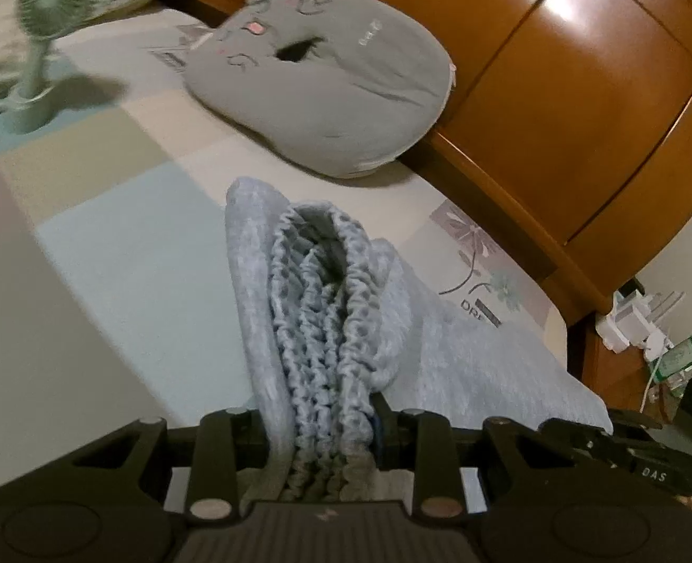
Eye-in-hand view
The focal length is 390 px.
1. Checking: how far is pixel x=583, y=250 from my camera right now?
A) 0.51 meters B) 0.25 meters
A)
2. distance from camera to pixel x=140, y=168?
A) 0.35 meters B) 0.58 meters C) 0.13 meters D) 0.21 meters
A)
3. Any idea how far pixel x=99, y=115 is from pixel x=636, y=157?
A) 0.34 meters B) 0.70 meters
B)
